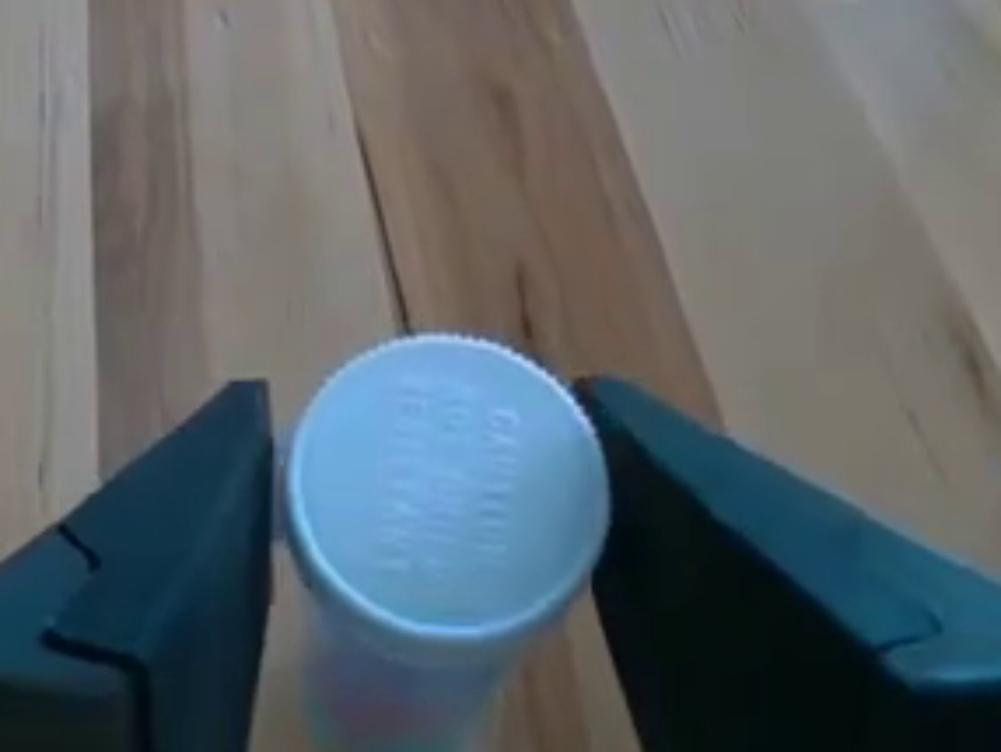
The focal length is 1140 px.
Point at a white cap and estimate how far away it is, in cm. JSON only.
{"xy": [446, 466], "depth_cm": 9.1}
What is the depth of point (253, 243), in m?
0.18
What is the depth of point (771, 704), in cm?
7.0
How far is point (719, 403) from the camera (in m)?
0.16
